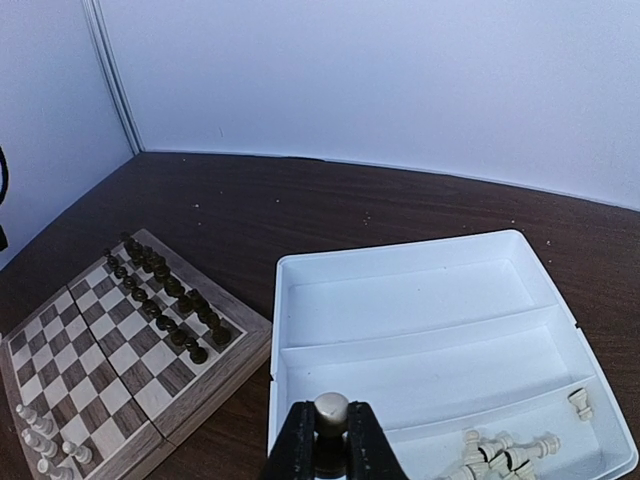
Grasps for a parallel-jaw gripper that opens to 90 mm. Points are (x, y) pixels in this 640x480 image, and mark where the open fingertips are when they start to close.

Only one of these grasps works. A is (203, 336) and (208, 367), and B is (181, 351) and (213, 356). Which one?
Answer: B

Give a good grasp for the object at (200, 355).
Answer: [[194, 369], [200, 339]]

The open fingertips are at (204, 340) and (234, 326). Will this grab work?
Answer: Yes

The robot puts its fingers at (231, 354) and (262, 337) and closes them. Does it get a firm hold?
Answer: No

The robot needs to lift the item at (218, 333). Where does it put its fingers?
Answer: [[204, 347], [233, 319]]

